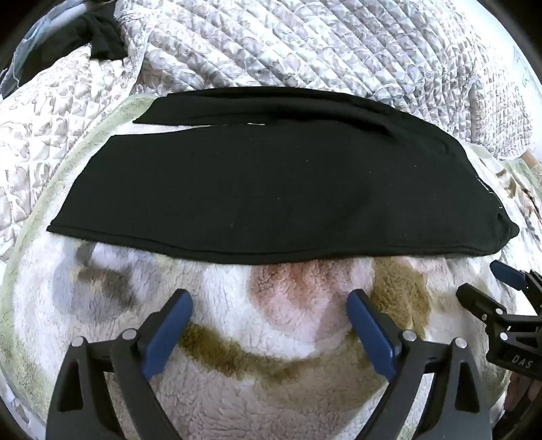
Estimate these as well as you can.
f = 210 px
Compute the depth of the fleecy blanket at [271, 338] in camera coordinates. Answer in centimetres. 9.7 centimetres
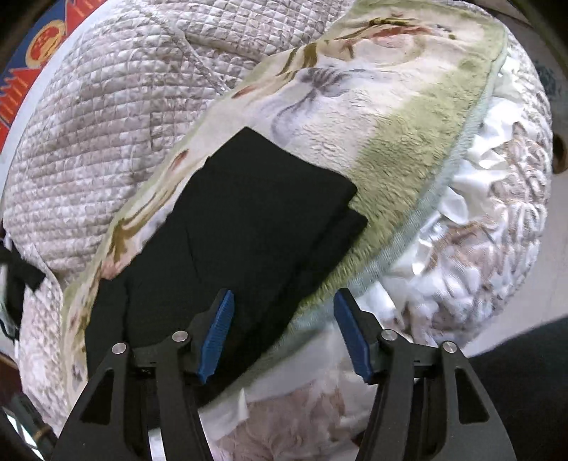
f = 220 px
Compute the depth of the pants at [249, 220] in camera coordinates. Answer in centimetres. 14.1 centimetres
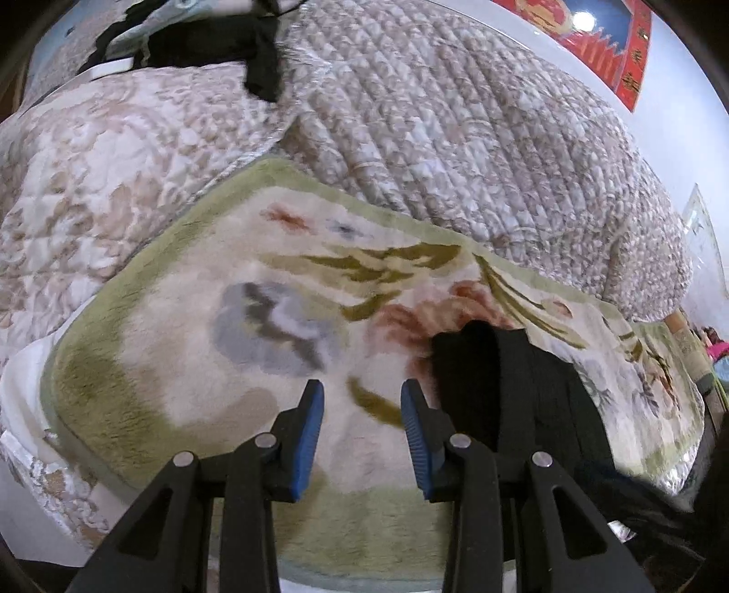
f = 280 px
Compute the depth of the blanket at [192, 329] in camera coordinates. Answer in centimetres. 16.3 centimetres
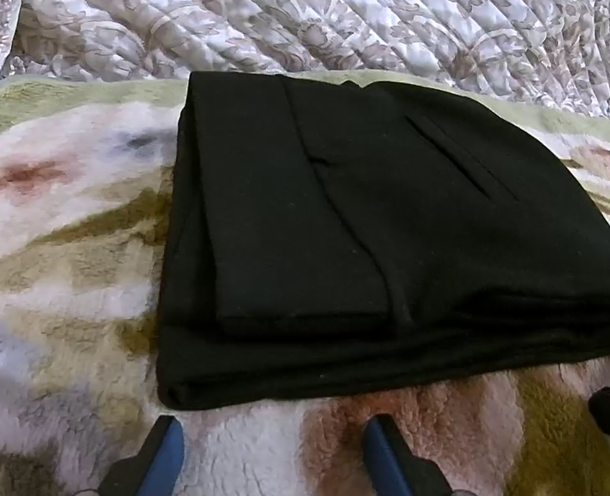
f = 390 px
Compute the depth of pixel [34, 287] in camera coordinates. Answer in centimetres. 13.3 centimetres
